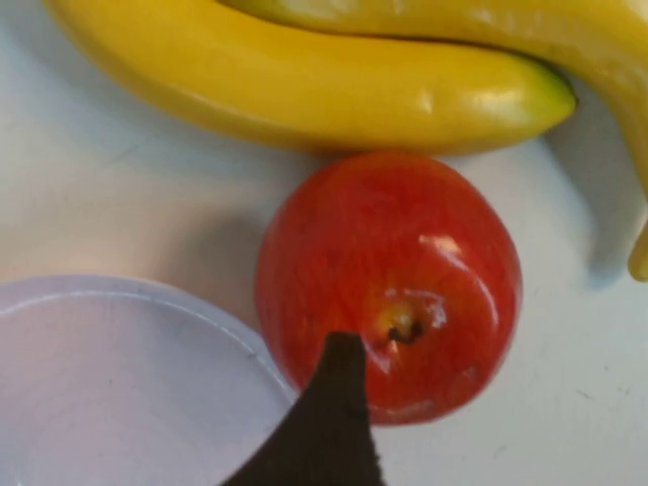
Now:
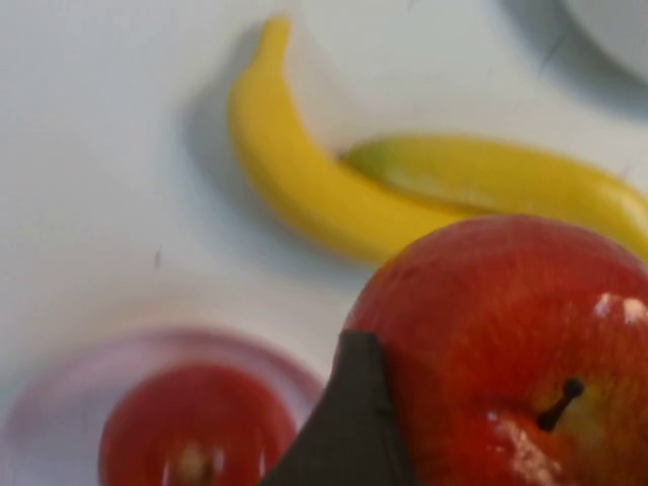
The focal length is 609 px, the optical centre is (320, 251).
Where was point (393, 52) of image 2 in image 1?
out of view
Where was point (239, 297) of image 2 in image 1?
[111, 195]
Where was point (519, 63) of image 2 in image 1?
out of view
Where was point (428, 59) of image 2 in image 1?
out of view
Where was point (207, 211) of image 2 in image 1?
[37, 82]
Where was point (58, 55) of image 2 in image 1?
out of view
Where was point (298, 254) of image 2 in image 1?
[178, 125]
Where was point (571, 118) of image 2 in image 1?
out of view
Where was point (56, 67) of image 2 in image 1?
out of view
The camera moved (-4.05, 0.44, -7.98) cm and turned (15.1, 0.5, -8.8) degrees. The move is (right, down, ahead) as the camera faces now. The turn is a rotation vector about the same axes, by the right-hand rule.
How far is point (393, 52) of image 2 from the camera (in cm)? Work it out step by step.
In image 1: out of view, so can't triangulate
Depth by eye: about 31.5 cm
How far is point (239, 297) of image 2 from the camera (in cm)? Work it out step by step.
In image 1: (111, 195)
Lens distortion: small
Without the rotation = (111, 195) rotated by (-15.1, -0.5, 8.8) degrees = (103, 324)
Shift in x = 103 - 239 = -136 px
Pixels from centre = 103 - 320 = -217 px
Depth = (focal length * move right - pixels from centre * move ahead) / shift = (609 * (-4.05) - (-217) * (-7.98)) / (-136) = (-2466.45 - 1731.66) / (-136) = -4198.11 / (-136) = 30.9 cm
